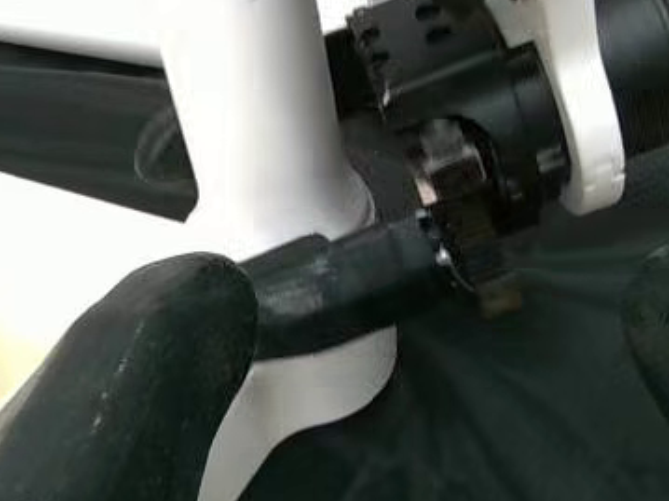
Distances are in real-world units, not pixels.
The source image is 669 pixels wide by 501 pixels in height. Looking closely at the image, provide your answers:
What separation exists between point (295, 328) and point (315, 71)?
0.187 ft

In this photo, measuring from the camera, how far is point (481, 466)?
0.194 m

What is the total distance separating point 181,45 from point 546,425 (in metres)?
0.132

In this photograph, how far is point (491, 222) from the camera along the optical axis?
0.161 m

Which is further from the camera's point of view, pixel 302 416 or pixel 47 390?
pixel 302 416

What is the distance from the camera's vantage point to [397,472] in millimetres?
198

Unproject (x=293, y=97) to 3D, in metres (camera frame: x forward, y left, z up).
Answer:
(0.168, 0.009, 0.034)

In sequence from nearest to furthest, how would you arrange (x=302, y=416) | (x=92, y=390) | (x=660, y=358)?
(x=92, y=390)
(x=660, y=358)
(x=302, y=416)

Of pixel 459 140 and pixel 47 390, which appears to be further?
pixel 459 140

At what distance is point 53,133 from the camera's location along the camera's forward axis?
382 mm

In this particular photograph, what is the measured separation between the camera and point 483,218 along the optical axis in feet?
0.518

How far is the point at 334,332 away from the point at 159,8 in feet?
0.258

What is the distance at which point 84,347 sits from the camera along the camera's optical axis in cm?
7.3

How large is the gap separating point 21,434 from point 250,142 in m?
0.114

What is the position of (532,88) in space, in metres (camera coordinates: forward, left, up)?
(0.150, -0.040, 0.033)

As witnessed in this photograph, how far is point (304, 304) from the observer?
0.532ft

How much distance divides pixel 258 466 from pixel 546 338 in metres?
0.091

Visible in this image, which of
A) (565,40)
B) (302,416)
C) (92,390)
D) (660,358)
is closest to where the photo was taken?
(92,390)

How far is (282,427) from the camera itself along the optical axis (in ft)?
0.677

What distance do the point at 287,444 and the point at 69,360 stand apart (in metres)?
0.146

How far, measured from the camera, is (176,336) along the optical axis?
0.255 feet

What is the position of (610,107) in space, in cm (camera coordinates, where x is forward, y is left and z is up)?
(14.9, -5.6, 2.9)
